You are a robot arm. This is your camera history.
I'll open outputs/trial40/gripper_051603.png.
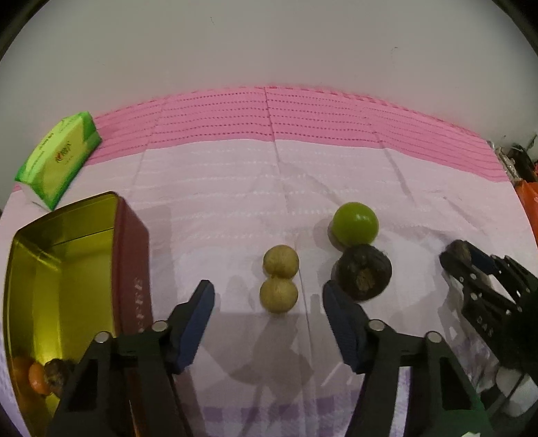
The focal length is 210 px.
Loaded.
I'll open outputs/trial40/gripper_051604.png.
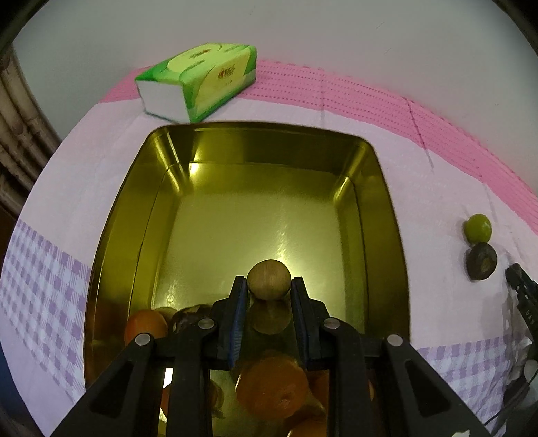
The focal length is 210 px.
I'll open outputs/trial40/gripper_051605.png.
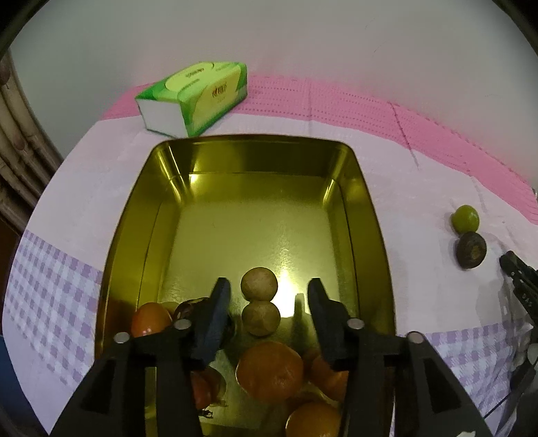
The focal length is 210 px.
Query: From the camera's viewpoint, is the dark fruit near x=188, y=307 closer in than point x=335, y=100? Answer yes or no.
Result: Yes.
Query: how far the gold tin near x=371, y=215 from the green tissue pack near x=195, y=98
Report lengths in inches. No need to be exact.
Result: 8 inches.
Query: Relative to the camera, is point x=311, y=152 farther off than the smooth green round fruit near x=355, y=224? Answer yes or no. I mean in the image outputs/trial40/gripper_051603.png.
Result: Yes.
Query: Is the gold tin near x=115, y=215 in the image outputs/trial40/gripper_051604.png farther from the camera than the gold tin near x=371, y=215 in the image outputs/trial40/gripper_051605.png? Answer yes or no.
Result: No.
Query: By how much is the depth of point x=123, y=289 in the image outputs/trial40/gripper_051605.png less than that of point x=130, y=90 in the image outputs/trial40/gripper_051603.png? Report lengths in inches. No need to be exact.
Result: 5 inches.
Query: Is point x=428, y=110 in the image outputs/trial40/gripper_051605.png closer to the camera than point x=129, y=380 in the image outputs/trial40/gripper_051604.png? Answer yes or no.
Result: No.
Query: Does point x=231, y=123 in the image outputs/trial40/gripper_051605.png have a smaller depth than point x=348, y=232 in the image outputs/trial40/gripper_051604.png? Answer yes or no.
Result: No.
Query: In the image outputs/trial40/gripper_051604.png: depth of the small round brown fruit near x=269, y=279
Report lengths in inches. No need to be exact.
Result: 4 inches.
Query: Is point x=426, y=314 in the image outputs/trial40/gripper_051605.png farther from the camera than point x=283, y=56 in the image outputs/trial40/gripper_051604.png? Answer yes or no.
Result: No.
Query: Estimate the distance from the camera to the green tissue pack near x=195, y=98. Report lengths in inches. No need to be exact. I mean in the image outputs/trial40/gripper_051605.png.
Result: 8 inches.
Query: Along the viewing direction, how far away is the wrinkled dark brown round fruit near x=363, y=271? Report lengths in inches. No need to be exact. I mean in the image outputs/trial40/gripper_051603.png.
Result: 5 inches.
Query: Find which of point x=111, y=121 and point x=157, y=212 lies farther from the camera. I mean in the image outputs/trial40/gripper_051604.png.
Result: Point x=111, y=121.
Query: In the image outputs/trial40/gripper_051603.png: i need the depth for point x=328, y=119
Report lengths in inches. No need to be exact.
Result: 10 inches.
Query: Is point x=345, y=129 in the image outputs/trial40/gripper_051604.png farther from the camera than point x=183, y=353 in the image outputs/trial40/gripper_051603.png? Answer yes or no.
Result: Yes.
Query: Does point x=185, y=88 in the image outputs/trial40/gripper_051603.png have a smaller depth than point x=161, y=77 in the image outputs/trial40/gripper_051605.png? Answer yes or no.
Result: Yes.
